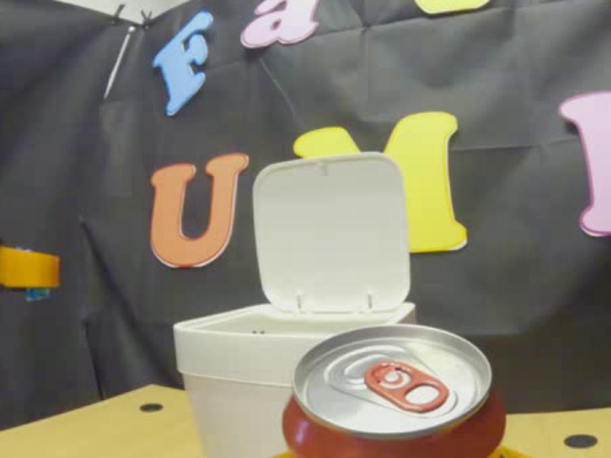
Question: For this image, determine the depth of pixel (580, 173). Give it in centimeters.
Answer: 60.6 centimetres

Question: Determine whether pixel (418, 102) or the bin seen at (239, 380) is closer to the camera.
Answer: the bin seen at (239, 380)

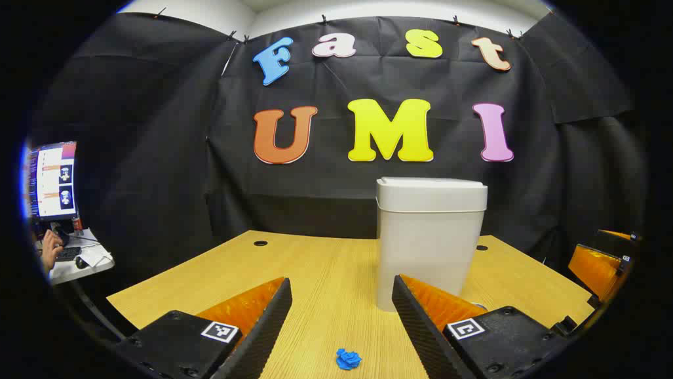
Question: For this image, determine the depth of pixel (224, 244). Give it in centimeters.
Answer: 63.9 centimetres

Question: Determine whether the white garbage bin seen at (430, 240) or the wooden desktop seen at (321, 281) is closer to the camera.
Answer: the white garbage bin

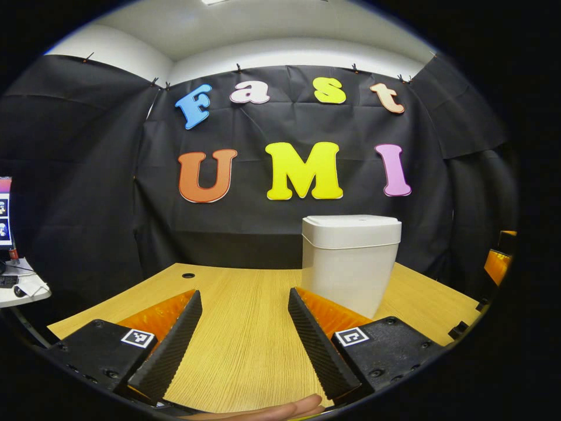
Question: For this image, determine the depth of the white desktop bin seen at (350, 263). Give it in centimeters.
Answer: 28.9 centimetres

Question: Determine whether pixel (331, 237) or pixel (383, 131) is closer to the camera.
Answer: pixel (331, 237)

